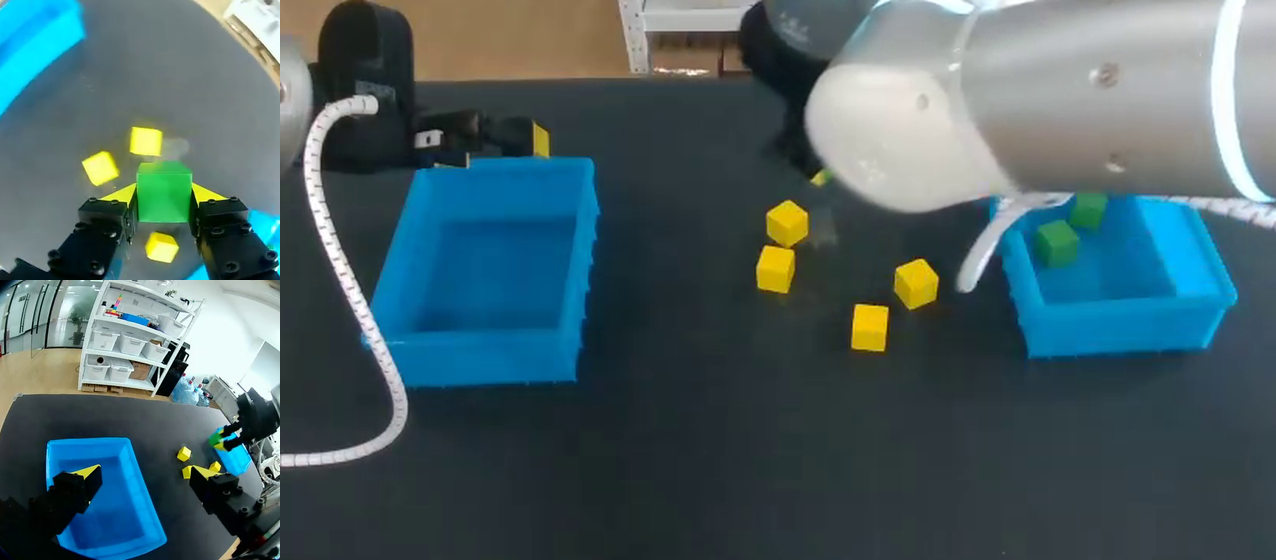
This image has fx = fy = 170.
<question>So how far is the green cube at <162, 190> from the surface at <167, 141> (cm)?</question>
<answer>13.3</answer>
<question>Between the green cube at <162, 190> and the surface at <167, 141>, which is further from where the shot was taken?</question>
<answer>surface at <167, 141></answer>
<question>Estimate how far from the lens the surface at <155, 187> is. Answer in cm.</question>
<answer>9.6</answer>
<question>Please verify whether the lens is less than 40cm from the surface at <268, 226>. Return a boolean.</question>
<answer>True</answer>
